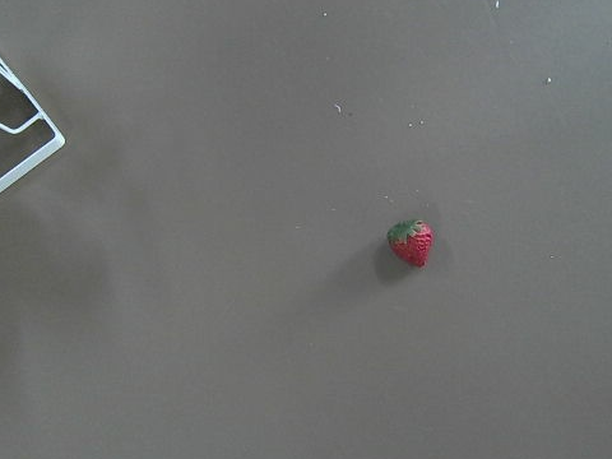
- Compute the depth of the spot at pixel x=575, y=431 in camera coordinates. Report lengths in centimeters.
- 42.3 centimeters
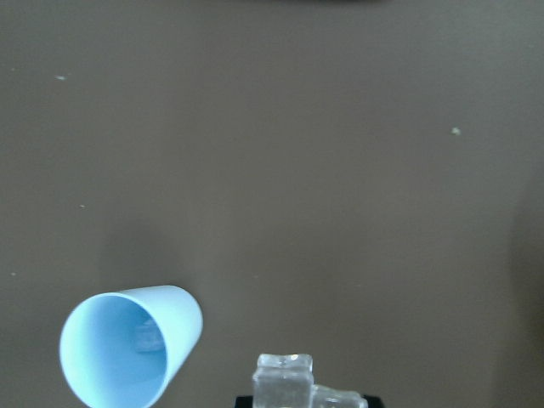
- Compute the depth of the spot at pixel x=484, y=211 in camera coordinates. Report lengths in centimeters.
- 28.3 centimeters
